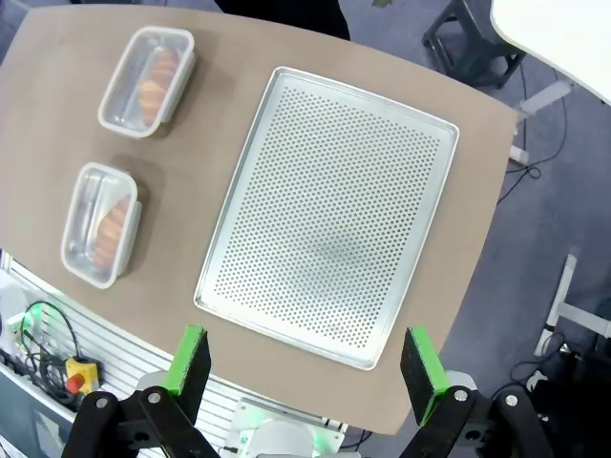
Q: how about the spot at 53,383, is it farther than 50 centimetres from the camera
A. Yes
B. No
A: A
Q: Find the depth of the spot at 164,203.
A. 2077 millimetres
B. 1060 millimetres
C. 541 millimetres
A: C
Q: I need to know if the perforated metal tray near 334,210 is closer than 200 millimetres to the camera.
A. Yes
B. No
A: B
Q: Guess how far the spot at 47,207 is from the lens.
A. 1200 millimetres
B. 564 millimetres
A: B
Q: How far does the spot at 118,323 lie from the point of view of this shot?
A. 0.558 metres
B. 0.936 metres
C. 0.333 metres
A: A
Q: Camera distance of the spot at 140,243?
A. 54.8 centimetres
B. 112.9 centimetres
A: A
